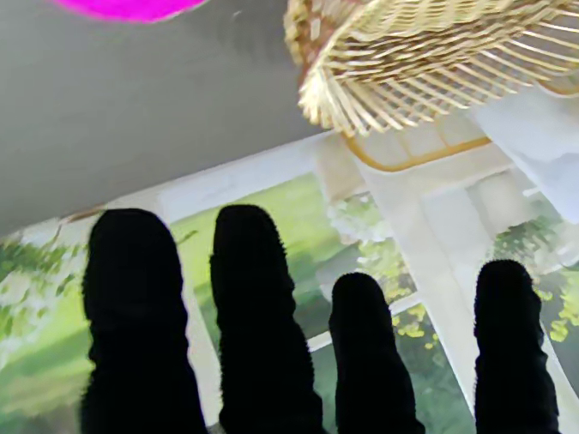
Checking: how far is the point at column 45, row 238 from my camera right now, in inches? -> Approximately 21.1 in.
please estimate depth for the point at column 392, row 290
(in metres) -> Approximately 0.505 m.
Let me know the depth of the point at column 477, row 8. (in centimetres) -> Approximately 35.3 cm.
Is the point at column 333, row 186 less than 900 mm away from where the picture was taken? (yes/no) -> Yes.
